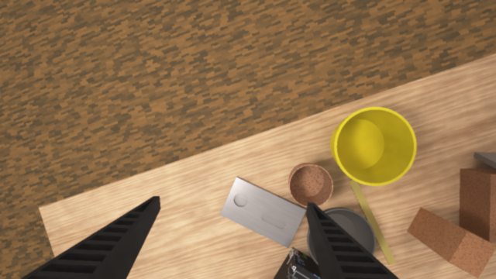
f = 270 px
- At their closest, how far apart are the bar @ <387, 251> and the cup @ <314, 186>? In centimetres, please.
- Around 4 cm.
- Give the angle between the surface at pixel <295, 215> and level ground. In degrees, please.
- Around 0°.
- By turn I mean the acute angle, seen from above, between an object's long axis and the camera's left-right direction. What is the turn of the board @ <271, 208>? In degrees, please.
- Around 24°.
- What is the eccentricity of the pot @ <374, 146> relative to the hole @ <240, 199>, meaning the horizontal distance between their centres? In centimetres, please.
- Around 24 cm.
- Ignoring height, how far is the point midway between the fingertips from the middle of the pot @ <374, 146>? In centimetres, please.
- Around 18 cm.
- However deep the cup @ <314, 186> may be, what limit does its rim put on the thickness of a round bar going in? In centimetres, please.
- Around 7 cm.
